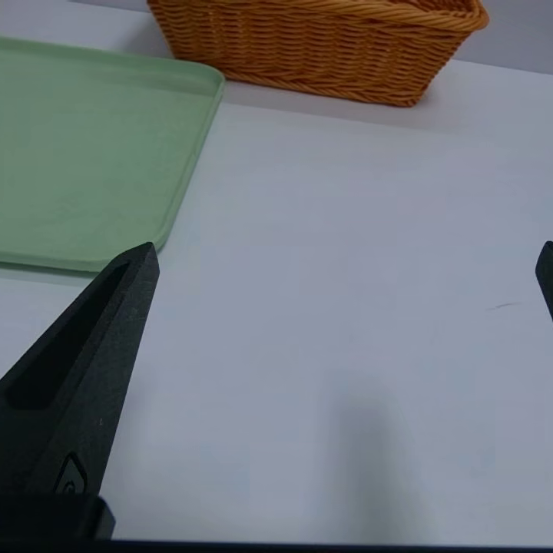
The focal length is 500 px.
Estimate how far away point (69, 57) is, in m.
0.43
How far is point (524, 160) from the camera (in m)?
0.41
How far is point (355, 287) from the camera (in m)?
0.27
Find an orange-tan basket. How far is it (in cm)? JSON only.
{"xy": [362, 51], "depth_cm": 40.8}
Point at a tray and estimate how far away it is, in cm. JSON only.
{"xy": [3, 148], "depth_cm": 32.3}
